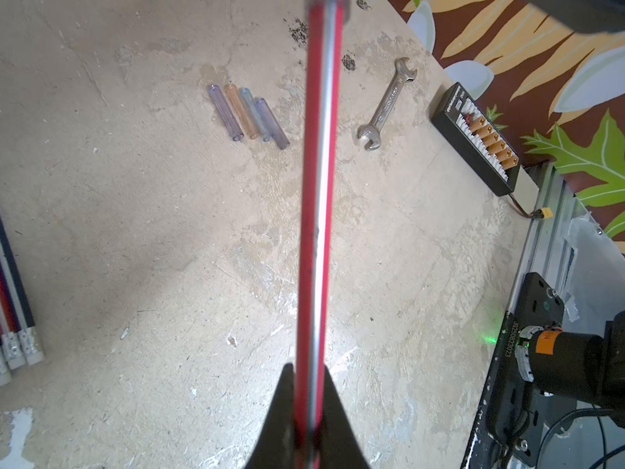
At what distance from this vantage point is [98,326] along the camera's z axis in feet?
0.55

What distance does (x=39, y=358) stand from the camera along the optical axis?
0.489ft

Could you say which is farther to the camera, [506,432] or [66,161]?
[506,432]

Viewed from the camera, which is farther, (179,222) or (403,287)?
(403,287)

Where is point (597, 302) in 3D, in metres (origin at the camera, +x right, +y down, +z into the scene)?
(0.430, 0.096, 0.412)

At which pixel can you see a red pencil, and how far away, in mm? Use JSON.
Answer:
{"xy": [318, 203], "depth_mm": 58}

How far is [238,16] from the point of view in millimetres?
256

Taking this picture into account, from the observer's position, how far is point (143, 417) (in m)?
0.17

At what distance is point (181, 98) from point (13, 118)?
107 mm

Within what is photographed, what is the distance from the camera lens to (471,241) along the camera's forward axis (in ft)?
1.09

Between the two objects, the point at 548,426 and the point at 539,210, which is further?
the point at 539,210

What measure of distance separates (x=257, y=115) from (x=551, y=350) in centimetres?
37.7

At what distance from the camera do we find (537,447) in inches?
11.59

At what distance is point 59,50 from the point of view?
0.611ft

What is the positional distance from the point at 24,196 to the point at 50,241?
32 millimetres

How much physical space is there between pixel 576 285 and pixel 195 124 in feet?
1.79

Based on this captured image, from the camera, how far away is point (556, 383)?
0.28 m

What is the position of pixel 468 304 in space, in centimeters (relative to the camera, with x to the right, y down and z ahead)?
(18.0, 7.5, 31.0)
